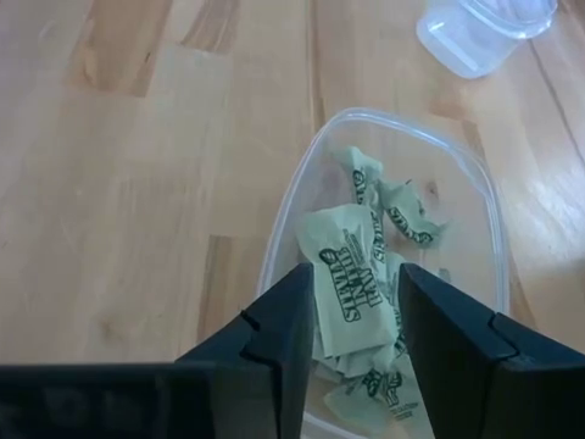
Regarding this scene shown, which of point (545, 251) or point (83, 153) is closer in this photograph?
point (83, 153)

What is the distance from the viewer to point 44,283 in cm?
17.0

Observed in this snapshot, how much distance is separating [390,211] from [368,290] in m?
0.051

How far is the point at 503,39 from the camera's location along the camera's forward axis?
280 mm

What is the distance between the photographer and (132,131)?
215mm

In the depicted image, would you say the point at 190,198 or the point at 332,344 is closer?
the point at 332,344

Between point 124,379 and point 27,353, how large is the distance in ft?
0.494

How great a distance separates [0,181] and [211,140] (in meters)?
0.096

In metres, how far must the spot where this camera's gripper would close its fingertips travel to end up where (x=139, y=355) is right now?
0.105

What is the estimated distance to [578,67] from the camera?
1.168ft

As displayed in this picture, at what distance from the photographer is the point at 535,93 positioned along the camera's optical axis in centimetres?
31.9

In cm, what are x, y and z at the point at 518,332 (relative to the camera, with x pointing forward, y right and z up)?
(6.5, 3.9, -2.0)

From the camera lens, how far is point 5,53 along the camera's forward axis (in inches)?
8.77

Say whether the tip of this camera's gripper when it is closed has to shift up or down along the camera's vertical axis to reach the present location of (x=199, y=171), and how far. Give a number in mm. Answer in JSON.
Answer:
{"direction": "up", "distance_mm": 43}

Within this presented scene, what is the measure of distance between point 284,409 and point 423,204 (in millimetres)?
188

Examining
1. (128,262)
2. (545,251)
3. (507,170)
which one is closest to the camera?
(128,262)

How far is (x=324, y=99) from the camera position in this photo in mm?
259

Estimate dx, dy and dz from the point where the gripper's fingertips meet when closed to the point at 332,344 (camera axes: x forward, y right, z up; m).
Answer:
(0.052, -0.004, -0.032)

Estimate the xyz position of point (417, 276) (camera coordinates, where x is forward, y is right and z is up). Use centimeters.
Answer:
(9.5, 3.1, -1.4)

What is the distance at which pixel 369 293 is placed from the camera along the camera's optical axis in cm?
16.1

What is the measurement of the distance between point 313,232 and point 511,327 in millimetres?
104

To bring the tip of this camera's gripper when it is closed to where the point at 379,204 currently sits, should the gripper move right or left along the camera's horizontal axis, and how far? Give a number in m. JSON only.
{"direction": "right", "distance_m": 0.023}

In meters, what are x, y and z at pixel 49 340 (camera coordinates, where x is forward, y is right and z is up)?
(0.160, -0.093, -0.046)

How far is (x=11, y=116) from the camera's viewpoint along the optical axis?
0.672ft

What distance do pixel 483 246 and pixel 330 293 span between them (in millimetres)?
115

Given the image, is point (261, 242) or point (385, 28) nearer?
point (261, 242)

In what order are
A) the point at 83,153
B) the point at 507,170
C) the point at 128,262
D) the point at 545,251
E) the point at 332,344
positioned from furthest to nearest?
the point at 507,170 → the point at 545,251 → the point at 83,153 → the point at 128,262 → the point at 332,344
